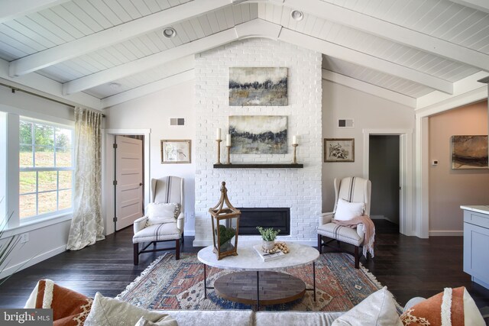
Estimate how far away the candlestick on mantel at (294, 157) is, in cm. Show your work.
Opposite edges: (295, 142), (295, 164)
Physical size ~ 36.7 cm
Apparent size = 164 - 142 = 22 px
Focal length ~ 230 px
Depth = focal length * physical size / apparent size = 230 * 36.7 / 22 = 383.7 cm
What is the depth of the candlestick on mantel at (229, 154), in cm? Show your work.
Opposite edges: (228, 145), (228, 164)
Physical size ~ 30.6 cm
Apparent size = 164 - 145 = 19 px
Depth = focal length * physical size / apparent size = 230 * 30.6 / 19 = 370.4 cm
